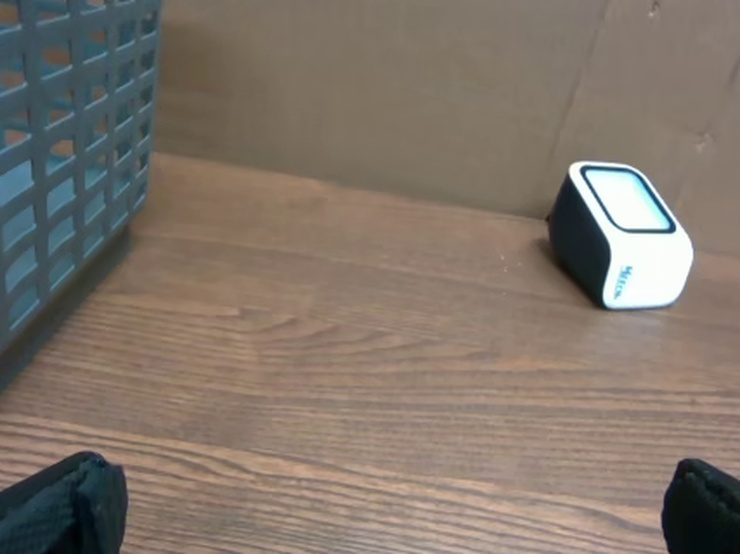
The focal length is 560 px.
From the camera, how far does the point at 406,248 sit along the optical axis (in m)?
0.51

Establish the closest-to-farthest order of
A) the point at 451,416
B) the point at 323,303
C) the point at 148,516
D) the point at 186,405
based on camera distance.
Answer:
the point at 148,516, the point at 186,405, the point at 451,416, the point at 323,303

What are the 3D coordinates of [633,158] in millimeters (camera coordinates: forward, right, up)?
(585, 277, 125)

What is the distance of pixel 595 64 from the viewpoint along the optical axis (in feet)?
1.78

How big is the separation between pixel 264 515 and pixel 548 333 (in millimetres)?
263

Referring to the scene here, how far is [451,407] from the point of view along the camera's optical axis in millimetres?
347

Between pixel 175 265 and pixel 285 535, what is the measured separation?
241mm

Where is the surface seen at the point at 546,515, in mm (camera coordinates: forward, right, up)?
(288, 92, -124)

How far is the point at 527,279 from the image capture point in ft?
1.64

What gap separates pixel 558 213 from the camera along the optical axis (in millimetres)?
525

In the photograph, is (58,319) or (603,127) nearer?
(58,319)

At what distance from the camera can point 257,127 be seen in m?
0.60

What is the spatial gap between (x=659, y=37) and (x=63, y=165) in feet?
1.70

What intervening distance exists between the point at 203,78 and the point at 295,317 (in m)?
0.32

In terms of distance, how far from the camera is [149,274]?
0.42 m

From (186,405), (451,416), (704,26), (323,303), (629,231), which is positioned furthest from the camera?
(704,26)

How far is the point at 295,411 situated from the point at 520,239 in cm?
33.3

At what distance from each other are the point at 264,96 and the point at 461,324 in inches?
12.92

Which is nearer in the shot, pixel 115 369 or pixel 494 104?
pixel 115 369

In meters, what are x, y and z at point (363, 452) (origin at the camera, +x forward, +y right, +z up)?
(0.305, -0.004, -0.096)

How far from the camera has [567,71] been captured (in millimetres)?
548

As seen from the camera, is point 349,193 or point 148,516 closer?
point 148,516

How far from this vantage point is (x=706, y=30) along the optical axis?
20.36 inches
